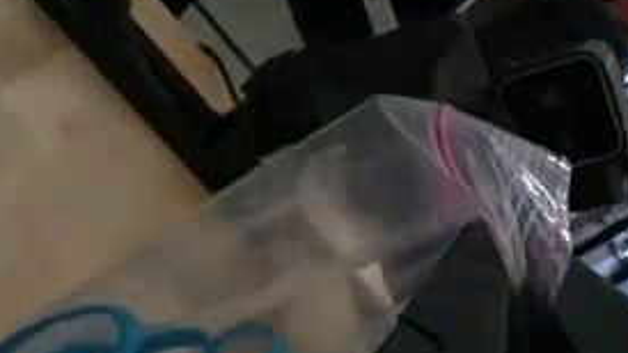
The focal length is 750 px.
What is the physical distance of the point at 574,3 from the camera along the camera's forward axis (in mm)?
337

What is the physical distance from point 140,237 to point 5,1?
21.4cm

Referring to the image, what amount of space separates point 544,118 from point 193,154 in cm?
44.0

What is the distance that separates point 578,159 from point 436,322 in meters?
0.241

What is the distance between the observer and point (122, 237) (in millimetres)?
571

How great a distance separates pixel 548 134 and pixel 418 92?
2.97 inches

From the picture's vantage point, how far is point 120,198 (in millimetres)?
595

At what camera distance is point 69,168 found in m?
0.566

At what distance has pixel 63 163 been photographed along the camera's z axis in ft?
1.854

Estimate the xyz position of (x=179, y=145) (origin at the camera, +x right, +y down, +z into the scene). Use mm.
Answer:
(-115, -29, 685)

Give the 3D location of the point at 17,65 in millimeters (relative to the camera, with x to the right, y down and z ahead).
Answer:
(-215, -83, 581)

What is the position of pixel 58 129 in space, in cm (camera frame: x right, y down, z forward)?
(-18.5, -3.6, 58.0)

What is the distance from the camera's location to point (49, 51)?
0.620 meters

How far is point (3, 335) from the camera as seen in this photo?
1.469ft

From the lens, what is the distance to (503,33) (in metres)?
0.347

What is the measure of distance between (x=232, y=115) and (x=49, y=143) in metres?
0.184

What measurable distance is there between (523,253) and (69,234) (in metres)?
0.482

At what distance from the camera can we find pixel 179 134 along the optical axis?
26.80 inches
